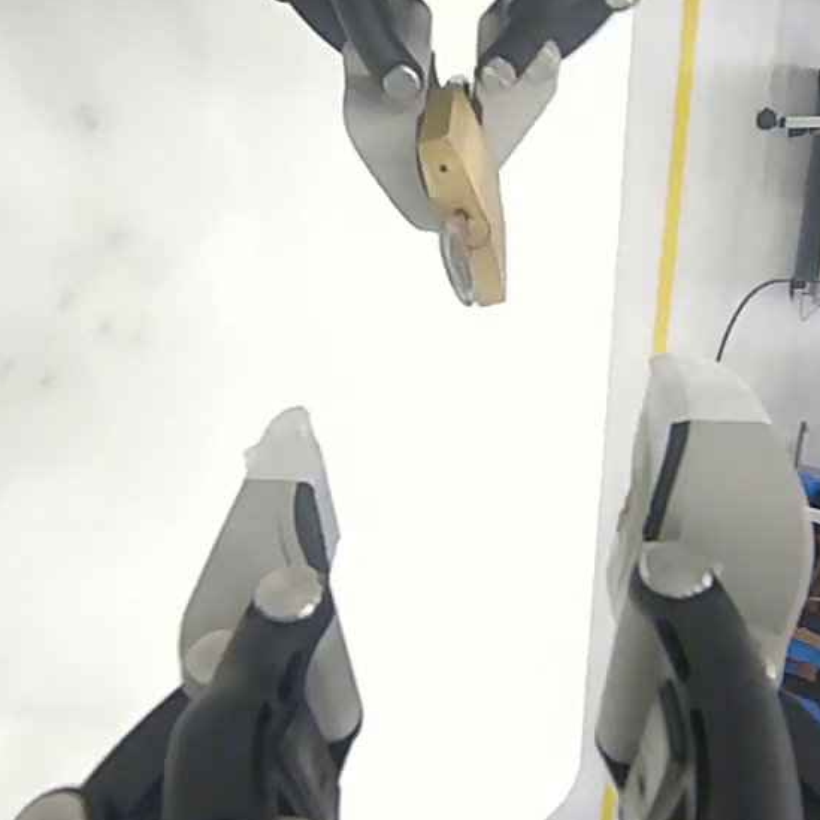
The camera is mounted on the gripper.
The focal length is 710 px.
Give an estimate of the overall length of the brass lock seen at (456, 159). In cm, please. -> 5.7 cm
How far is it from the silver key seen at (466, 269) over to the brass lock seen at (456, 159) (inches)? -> 1.3 in
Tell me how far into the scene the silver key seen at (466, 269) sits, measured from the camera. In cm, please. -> 19.0 cm
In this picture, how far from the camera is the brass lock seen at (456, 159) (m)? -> 0.166 m
